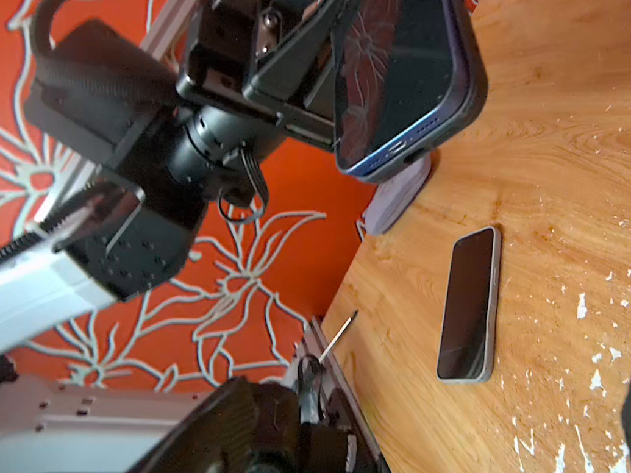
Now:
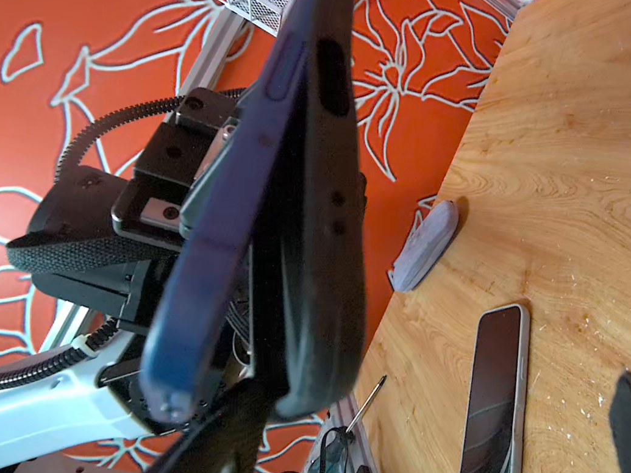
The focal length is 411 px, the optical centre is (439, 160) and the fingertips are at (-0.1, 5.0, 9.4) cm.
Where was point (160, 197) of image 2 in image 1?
[217, 68]
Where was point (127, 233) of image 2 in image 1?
[192, 94]
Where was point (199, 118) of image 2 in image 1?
[235, 6]
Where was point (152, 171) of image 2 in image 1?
[211, 45]
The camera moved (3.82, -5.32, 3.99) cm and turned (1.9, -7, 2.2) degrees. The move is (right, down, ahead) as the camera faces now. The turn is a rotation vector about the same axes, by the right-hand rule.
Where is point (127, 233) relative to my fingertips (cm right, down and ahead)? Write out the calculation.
Same point in image 1: (192, 94)
Lens distortion: small
Corrected for the turn = (192, 94) rotated by (-1.9, 7, -2.2) degrees = (255, 120)
Shift in x = 255 - 127 = 128 px
Pixels from centre = 255 - 439 = -184 px
Depth = (focal length × move right - pixels from centre × move ahead) / shift = (411 × 3.82 - (-184) × 3.99) / 128 = (1570.02 - (-734.16)) / 128 = 2304.18 / 128 = 18.0 cm
Right of the camera ≈ -13.7 cm
Down from the camera ≈ 3.0 cm
Offset = (right, down, depth) - fingertips = (-13.7, 3.0, 18.0) - (-0.1, 5.0, 9.4) = (-13.6, -2.0, 8.6) cm
If I closed now, would that point be between the fingertips? no
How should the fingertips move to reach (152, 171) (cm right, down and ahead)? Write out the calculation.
Same point in image 1: (211, 45)
Lens distortion: small
Corrected for the turn = (211, 45) rotated by (-1.9, 7, -2.2) degrees = (271, 73)
Shift in x = 271 - 152 = 119 px
Pixels from centre = 271 - 439 = -168 px
Depth = (focal length × move right - pixels from centre × move ahead) / shift = (411 × 3.82 - (-168) × 3.99) / 119 = (1570.02 - (-670.32)) / 119 = 2240.34 / 119 = 18.8 cm
Right of the camera = (x - centre x) × depth / focal length = (152 - 439) × 18.8 / 411 = -13.1 cm
Down from the camera = (y - centre y) × depth / focal length = (171 - 160) × 18.8 / 411 = 0.5 cm
Offset = (right, down, depth) - fingertips = (-13.1, 0.5, 18.8) - (-0.1, 5.0, 9.4) = (-13.0, -4.5, 9.4) cm
If I closed now, would that point be between the fingertips? no
